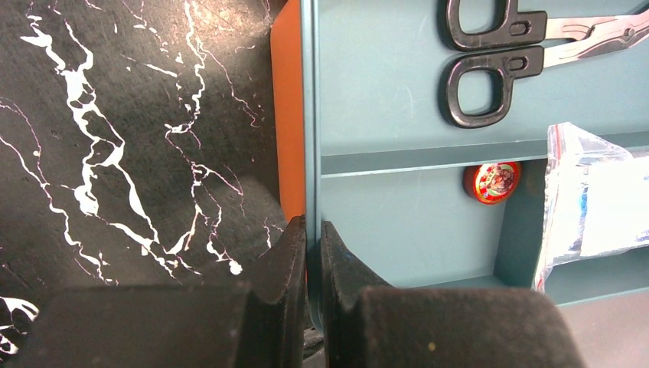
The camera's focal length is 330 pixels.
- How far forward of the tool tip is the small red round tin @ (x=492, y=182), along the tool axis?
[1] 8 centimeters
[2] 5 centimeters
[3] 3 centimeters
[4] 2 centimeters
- 2
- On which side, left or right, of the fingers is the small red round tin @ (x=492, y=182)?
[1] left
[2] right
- 2
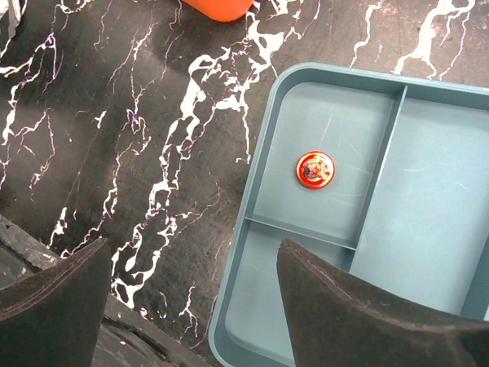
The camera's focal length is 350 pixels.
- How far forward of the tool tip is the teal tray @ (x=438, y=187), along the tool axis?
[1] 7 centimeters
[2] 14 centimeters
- 1
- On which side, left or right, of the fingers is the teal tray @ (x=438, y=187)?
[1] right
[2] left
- 1
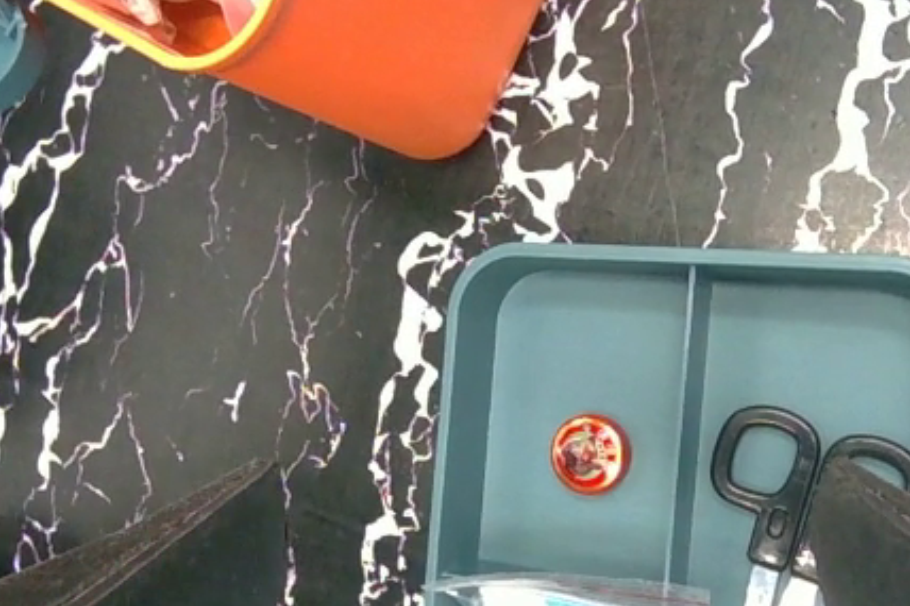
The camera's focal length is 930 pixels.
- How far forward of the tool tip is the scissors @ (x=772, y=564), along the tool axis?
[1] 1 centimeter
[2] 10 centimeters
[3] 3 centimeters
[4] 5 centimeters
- 4
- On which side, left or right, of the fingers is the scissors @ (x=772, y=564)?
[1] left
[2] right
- 2
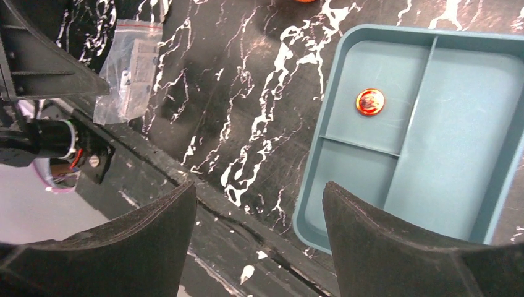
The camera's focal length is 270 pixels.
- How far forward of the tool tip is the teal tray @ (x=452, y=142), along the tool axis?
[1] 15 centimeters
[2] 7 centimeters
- 2
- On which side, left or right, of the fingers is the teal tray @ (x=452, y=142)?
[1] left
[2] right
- 2
